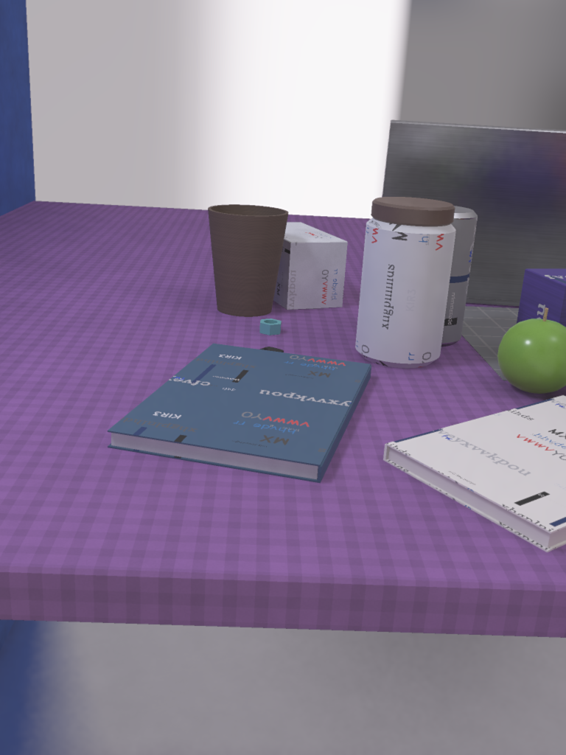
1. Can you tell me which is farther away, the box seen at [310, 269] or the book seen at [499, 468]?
The box.
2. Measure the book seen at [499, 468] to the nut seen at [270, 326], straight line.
317mm.
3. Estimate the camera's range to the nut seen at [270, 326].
731mm.
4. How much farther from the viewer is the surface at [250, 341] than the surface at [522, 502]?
287mm.
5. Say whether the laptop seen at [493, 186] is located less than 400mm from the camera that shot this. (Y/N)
N.
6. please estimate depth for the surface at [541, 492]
437mm.
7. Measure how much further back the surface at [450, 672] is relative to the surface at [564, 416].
852mm.
